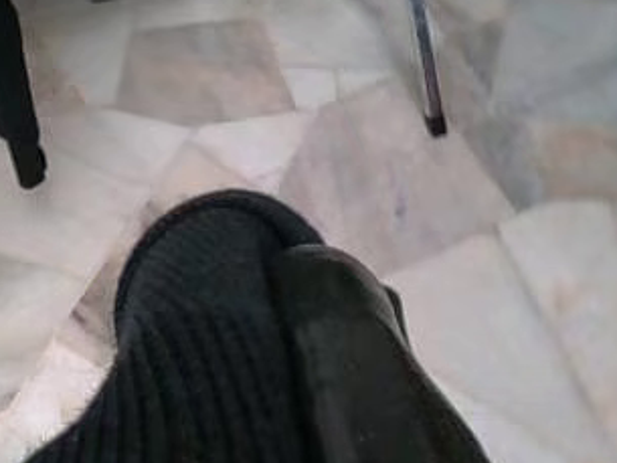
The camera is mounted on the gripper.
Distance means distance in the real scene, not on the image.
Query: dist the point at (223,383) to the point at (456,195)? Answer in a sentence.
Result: Between the point at (223,383) and the point at (456,195), the distance is 106.8 centimeters.
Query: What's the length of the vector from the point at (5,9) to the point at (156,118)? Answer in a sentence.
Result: The distance of the point at (5,9) from the point at (156,118) is about 37.4 centimeters.
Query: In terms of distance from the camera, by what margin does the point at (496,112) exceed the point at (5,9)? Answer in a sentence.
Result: The depth offset of the point at (496,112) relative to the point at (5,9) is 31.7 centimeters.
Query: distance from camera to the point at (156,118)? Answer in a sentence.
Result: Measured from the camera, the point at (156,118) is 123.2 centimeters away.
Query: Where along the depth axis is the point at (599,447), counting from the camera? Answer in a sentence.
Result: Seen from the camera, the point at (599,447) lies at a depth of 91.0 centimeters.
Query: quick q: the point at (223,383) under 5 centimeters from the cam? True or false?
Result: False
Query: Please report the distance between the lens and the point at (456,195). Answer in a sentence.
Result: The depth of the point at (456,195) is 111.6 centimeters.
